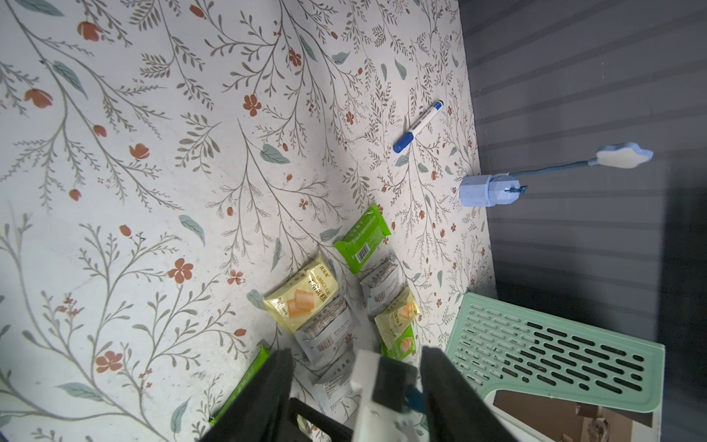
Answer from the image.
Operator: Give me the depth of the small green packet at (403,347).
Robot: 0.398 m
Operator: Give me the depth of the pale yellow packet at (303,295).
Robot: 0.279 m
Operator: The pale yellow packet at (303,295) less wide than 0.02 m? Return a boolean.
Robot: false
Operator: How far off is the small green packet at (403,347) from the pale yellow packet at (303,295)?
Robot: 0.214 m
